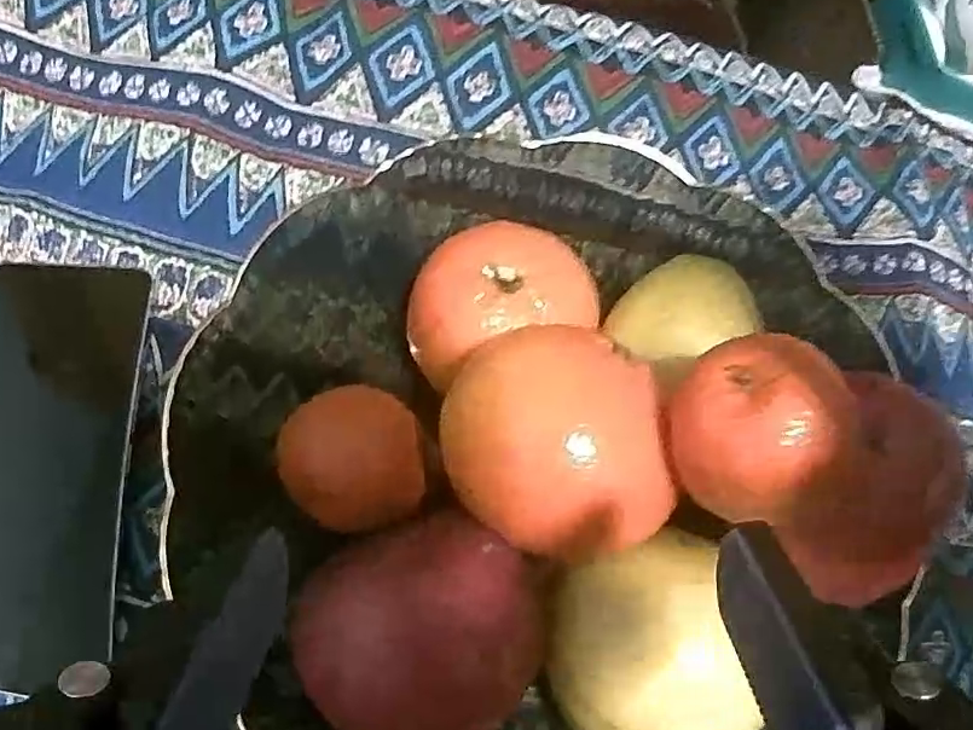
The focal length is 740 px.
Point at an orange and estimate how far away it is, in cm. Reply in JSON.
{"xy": [351, 461], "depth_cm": 20.9}
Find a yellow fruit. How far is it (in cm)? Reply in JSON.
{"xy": [646, 673], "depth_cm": 18.0}
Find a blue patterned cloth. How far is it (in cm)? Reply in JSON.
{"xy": [41, 100], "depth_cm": 27.1}
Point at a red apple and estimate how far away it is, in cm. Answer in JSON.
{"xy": [417, 630], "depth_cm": 17.3}
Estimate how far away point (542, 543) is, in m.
0.183
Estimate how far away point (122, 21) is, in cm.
28.5
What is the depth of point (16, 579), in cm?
20.0
